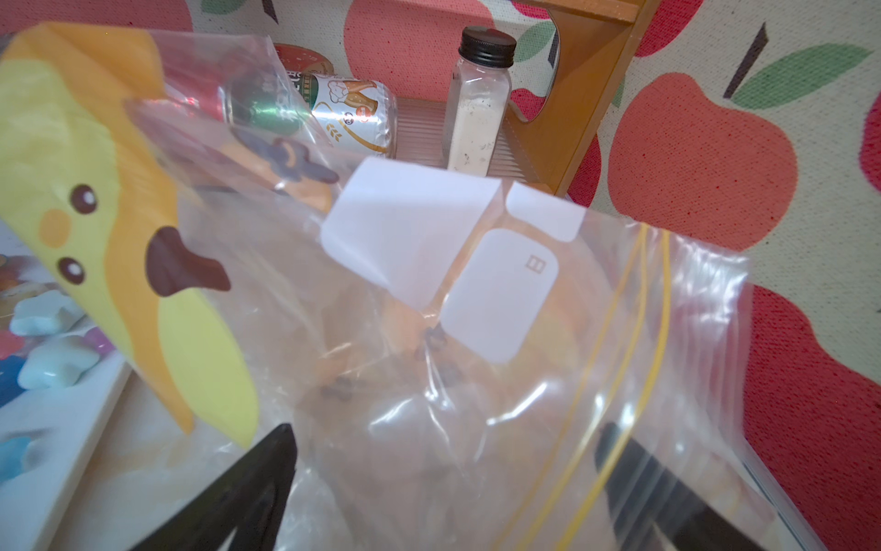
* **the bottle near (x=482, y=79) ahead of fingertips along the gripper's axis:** 20.8 cm
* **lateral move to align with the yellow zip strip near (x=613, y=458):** 4.9 cm to the right
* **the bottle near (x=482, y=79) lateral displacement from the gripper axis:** 2.8 cm to the right
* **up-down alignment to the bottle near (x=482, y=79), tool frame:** 10.2 cm up
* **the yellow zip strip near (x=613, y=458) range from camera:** 9.0 cm
